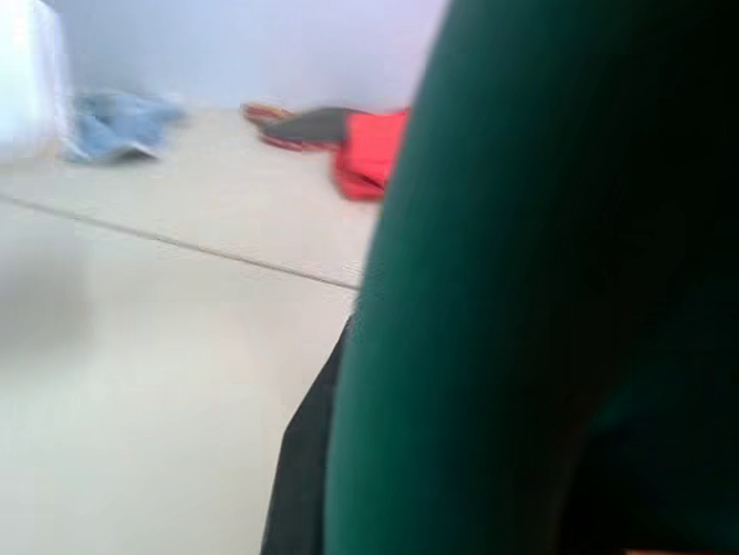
Operator: please estimate depth for point (640, 93)
Measure in cm. No need to be exact. Don't use digits.
Robot: six centimetres
Operator: What's the depth to point (306, 421)? Measure in cm. No need to be exact. Don't use digits.
Robot: six centimetres
Operator: i need the depth for point (439, 305)
Measure in cm. No need to be exact. Don't use digits.
Robot: seven centimetres
Operator: What depth does the camera see point (601, 116) at? Measure in cm. No need to be exact. Don't use digits.
Robot: six centimetres
Operator: How much distance lies between point (510, 385) and point (601, 116), point to point? Measure in cm. No need to be exact. Don't use digits.
Robot: three centimetres
Operator: Where along the depth axis is point (506, 261), counting from the camera? Measure in cm. No need to be exact. Don't use digits.
Robot: six centimetres
